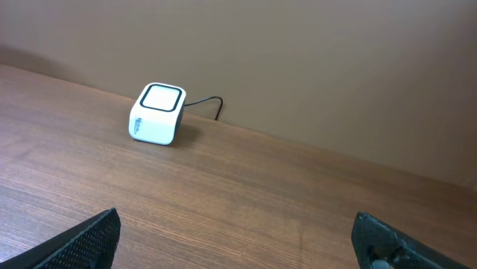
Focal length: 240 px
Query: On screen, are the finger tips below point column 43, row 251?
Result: No.
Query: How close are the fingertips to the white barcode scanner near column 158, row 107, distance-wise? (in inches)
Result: Estimated at 16.3 in.
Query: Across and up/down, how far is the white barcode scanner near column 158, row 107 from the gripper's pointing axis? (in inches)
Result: Move the gripper 6.1 in to the left and 3.1 in down.
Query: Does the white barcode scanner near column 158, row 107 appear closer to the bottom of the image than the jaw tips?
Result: No.
